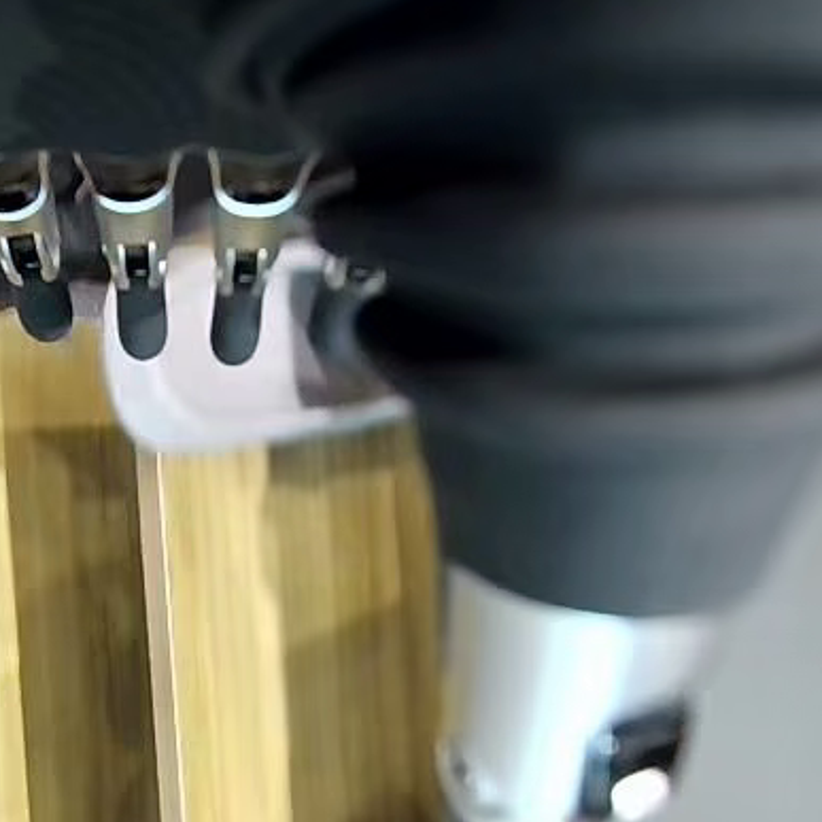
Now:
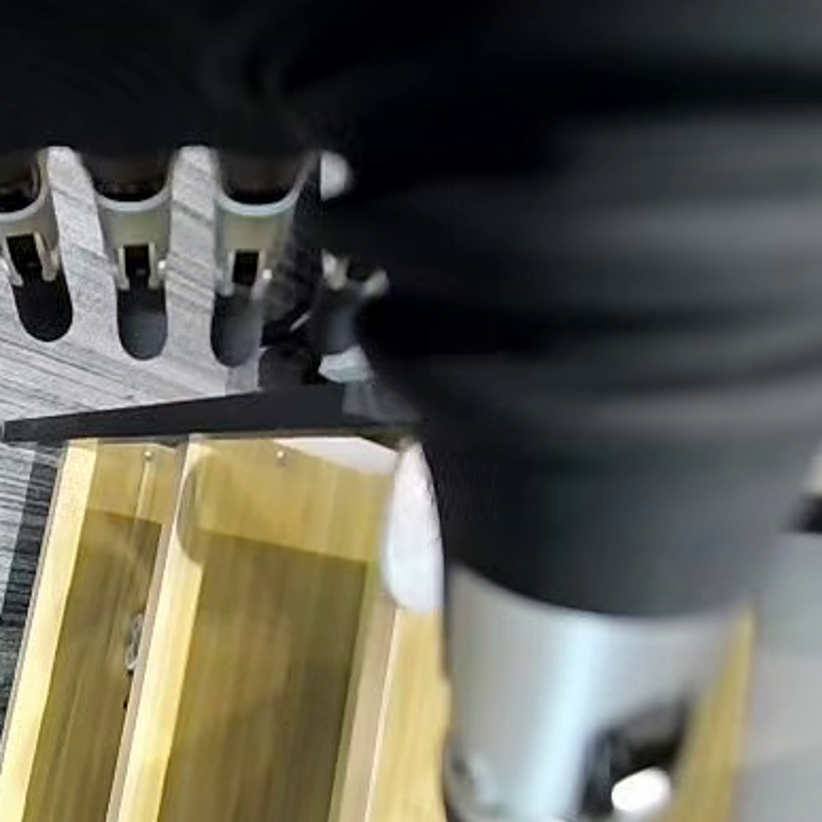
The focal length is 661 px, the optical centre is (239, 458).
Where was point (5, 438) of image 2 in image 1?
out of view
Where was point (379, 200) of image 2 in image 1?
on the gripper
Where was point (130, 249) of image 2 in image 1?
on the gripper
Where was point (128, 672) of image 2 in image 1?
out of view
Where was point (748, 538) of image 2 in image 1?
on the gripper
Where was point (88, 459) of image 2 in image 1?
out of view
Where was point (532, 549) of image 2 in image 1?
on the gripper
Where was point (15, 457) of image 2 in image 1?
out of view
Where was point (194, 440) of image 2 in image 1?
out of view
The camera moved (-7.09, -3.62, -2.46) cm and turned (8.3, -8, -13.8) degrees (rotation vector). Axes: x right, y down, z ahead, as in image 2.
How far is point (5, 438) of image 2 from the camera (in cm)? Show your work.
In image 1: out of view, so can't triangulate
Depth by eye ≈ 66.9 cm
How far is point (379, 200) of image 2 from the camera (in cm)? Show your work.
In image 1: it moves with the camera, so can't triangulate
Depth by eye ≈ 4.7 cm
